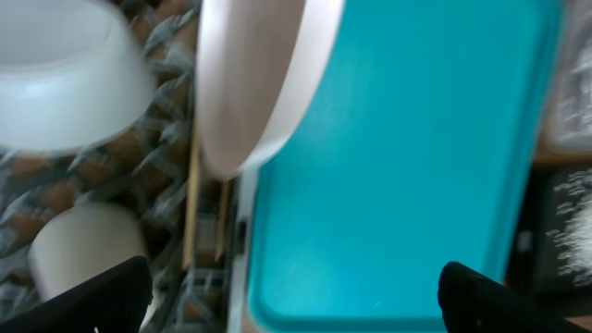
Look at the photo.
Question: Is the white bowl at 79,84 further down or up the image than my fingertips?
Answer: up

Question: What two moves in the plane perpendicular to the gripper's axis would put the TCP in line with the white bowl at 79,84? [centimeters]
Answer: 12.2 cm to the left / 4.0 cm up

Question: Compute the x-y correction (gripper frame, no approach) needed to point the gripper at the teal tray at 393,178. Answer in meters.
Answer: 0.107 m to the right / 0.086 m down

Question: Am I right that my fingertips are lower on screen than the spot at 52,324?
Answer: no

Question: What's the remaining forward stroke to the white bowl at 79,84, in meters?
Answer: about 0.100 m

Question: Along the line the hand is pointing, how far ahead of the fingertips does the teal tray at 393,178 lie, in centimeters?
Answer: about 22.3 cm

